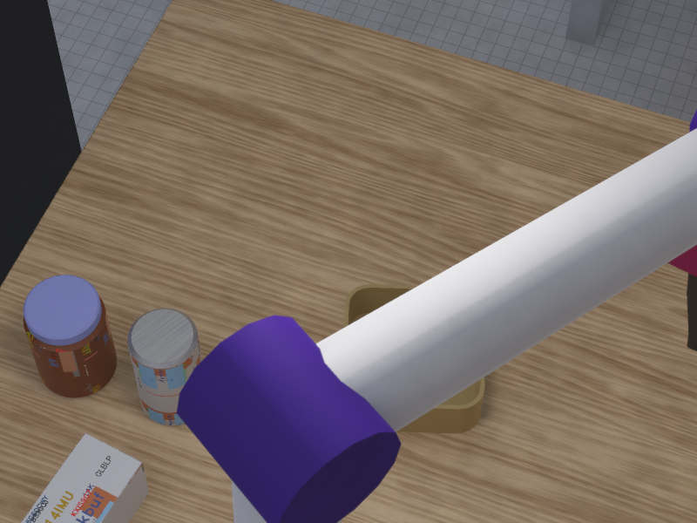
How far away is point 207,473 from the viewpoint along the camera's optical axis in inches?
60.19

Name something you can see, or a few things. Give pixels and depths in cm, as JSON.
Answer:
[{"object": "can", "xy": [163, 360], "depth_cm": 145.8}]

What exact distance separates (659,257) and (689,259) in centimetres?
24.9

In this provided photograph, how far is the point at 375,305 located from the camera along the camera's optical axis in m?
1.615

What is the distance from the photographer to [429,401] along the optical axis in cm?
87.5

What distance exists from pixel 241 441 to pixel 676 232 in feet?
1.046

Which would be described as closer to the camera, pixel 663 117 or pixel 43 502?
pixel 43 502

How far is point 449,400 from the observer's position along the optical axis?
5.152 ft

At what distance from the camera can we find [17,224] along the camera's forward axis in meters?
2.187

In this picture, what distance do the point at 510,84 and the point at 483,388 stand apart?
0.428 m

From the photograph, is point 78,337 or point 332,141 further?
point 332,141

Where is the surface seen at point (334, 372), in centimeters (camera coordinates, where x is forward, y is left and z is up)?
(84.3, 0.8, -5.9)

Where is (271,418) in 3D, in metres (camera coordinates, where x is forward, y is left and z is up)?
(0.814, 0.040, -0.081)

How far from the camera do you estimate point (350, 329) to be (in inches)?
34.32

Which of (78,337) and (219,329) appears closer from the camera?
(78,337)

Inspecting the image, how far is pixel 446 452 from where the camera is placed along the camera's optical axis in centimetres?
154.2

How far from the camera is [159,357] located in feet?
4.788

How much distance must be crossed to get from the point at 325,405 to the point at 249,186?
0.920 metres
